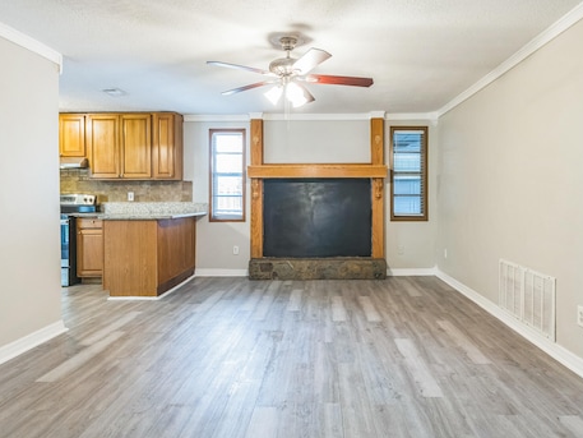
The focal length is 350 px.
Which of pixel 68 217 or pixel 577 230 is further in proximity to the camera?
pixel 68 217

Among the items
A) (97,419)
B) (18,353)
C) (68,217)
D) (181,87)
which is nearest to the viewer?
(97,419)

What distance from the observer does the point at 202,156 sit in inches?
213

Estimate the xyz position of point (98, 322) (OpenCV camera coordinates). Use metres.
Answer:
(-1.79, 0.96, 3.50)

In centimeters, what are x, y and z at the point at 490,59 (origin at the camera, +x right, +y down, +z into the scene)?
(180, -144, 300)

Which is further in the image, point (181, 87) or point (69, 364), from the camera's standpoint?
point (181, 87)

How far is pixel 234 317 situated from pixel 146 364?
3.55ft

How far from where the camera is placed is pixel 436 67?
3.23 metres

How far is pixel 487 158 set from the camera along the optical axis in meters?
3.50

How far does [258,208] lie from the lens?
528cm

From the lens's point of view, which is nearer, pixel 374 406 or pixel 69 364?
pixel 374 406

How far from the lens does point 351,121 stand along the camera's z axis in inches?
206

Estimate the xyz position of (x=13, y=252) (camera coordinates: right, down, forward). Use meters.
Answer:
(-2.04, 0.24, 2.77)

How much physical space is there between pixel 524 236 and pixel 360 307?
5.66 feet

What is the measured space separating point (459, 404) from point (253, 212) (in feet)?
12.5

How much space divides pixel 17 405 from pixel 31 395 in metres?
0.10

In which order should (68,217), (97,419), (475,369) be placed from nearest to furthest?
(97,419)
(475,369)
(68,217)

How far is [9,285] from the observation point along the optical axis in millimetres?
2741

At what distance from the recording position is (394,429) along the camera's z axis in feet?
5.84

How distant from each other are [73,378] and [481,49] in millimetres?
3875

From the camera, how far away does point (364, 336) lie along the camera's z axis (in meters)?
2.98

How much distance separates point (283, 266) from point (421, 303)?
6.63ft

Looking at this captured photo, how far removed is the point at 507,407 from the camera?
1.91 metres
